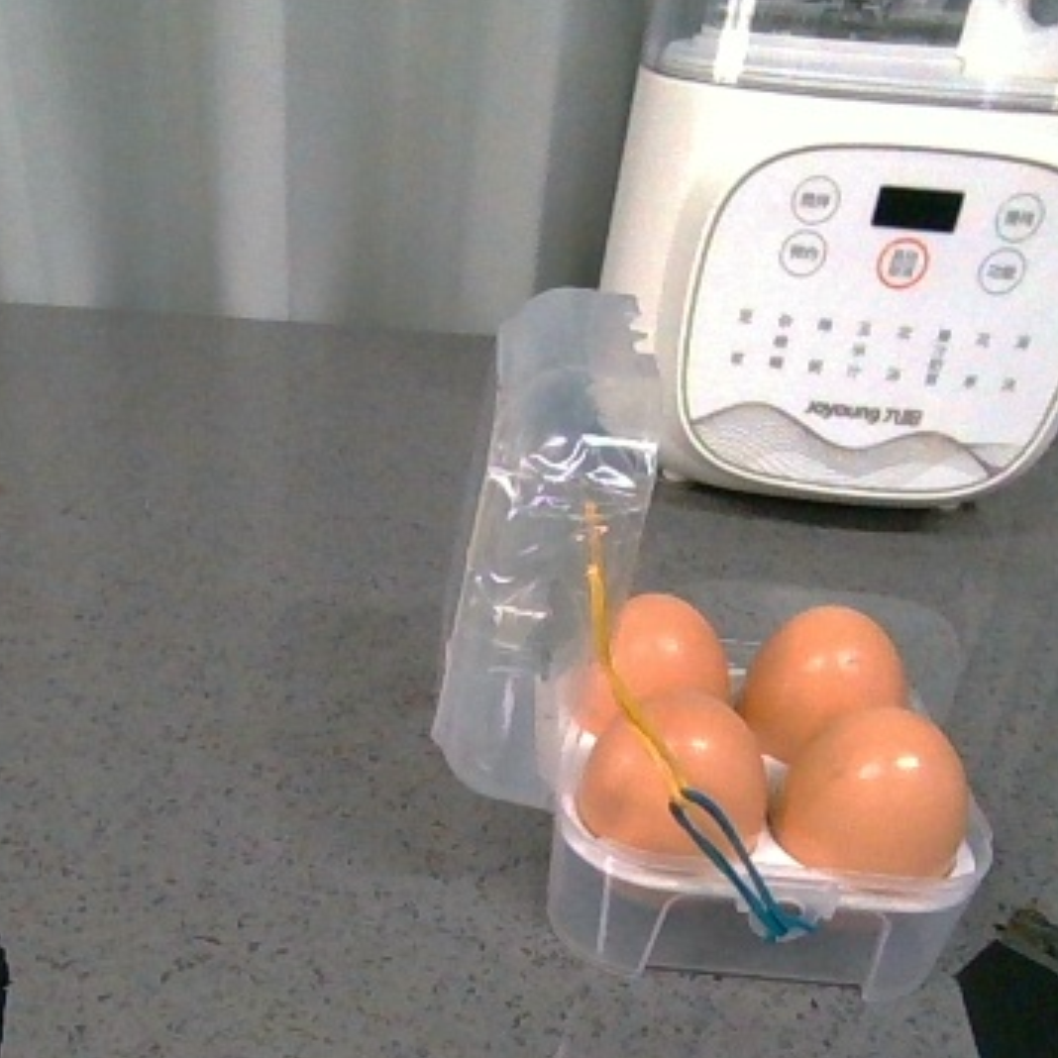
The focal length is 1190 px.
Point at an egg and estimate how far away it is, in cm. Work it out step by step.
Location: (872, 803)
Edge pixels: (780, 792), (967, 792)
Apparent size = 967 - 780 = 187 px
Actual size ≈ 4.1 cm
Depth = focal length * actual size / apparent size = 1190 * 4.1 / 187 = 26.1 cm
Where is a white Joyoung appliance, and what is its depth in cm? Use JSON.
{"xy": [887, 167], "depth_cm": 44.2}
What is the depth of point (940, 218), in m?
0.447
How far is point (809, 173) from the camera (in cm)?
44.7
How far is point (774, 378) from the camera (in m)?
0.484
